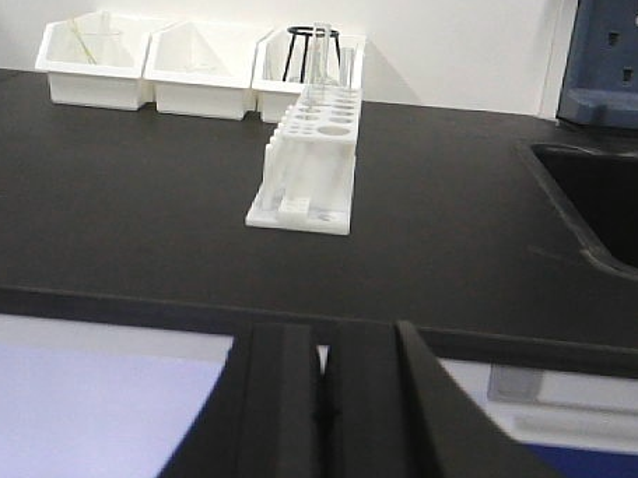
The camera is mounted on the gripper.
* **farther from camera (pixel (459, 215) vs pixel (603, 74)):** pixel (603, 74)
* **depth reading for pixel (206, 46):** 1.173 meters
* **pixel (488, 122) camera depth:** 1.104 meters
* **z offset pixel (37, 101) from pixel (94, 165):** 0.245 meters
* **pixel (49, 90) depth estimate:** 1.090 meters
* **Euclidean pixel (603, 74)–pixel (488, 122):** 0.210 meters
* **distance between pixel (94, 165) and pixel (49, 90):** 0.387 meters
